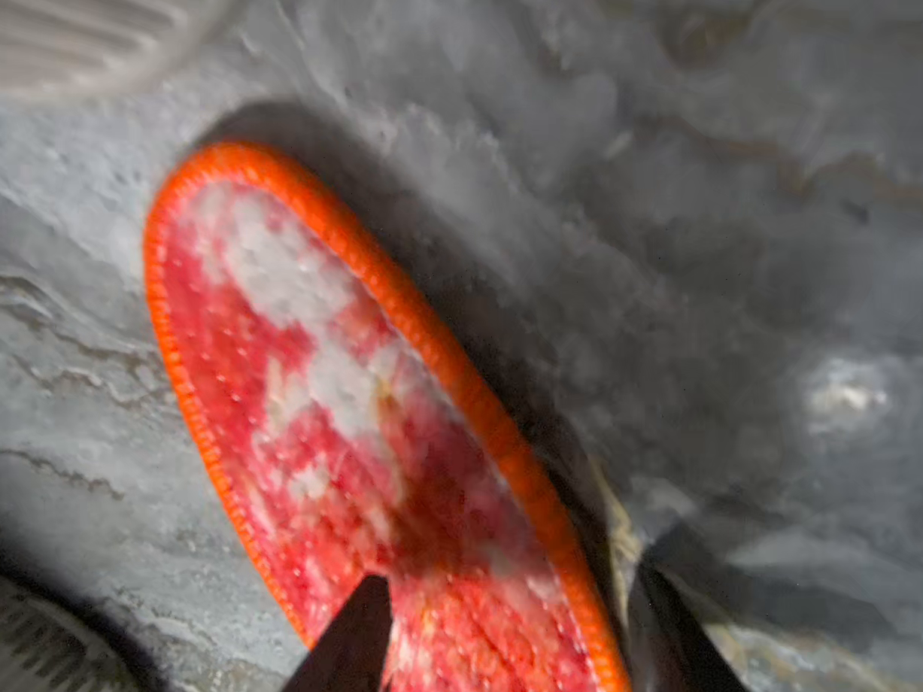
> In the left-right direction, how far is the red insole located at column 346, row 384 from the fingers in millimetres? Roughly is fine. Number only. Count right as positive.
-30
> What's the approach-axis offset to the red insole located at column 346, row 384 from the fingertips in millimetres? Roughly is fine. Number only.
12
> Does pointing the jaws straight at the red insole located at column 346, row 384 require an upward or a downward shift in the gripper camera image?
up
